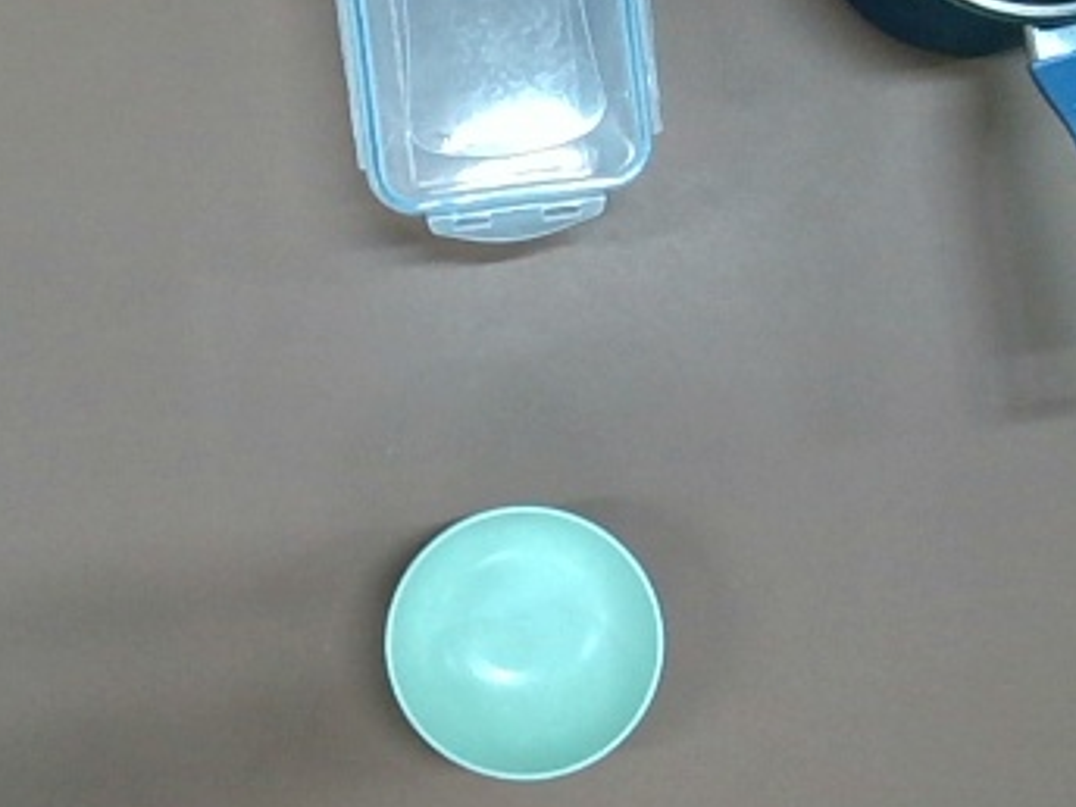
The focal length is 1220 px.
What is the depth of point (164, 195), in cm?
62.7
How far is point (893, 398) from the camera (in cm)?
62.9
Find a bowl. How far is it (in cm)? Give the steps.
Location: (527, 614)
Edge pixels: (386, 644), (661, 644)
Apparent size = 661 - 386 = 275 px
Real size: about 13.9 cm
Depth = focal length * real size / apparent size = 1220 * 13.9 / 275 = 61.7 cm
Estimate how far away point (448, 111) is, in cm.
58.8
